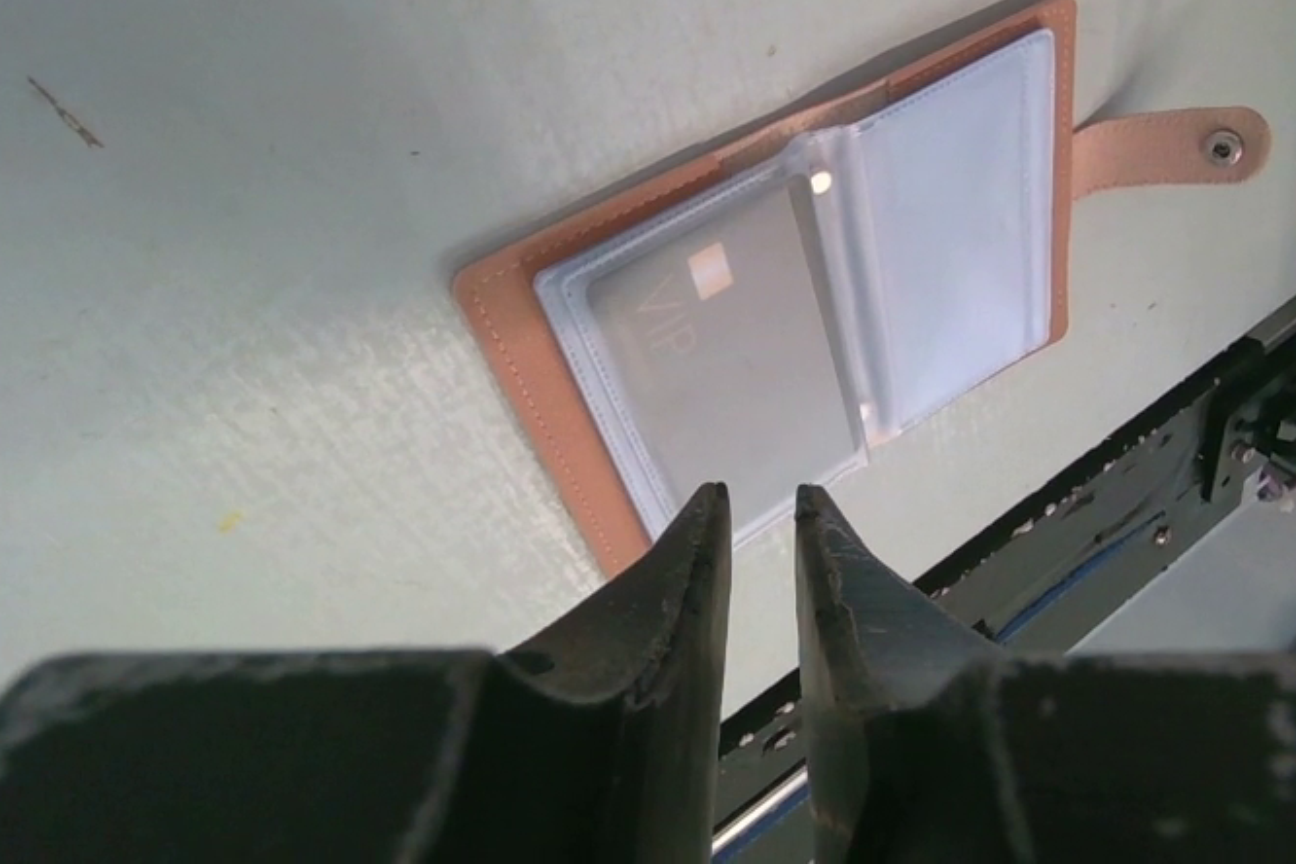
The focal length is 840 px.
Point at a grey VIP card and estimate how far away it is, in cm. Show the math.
Location: (711, 320)
Edges: (632, 415), (826, 321)
Span in pixels = √((826 − 632)² + (415 − 321)²) = 216 px
Real span ≈ 5.2 cm
Distance from the camera = focal length × real span ÷ span in pixels = 840 × 5.2 ÷ 216 = 20.2 cm
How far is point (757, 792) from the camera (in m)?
0.321
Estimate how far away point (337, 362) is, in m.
0.151
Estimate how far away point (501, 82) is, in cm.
14.2
